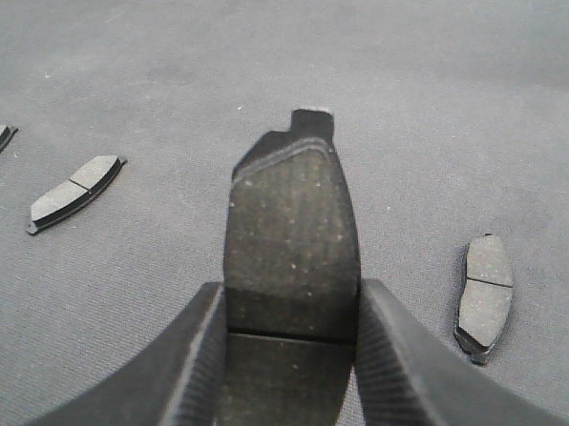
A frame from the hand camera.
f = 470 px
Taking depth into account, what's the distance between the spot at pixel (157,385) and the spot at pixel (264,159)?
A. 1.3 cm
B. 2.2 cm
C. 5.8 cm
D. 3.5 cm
C.
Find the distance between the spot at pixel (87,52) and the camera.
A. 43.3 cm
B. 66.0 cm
B.
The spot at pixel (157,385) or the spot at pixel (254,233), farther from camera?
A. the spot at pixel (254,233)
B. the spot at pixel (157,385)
A.
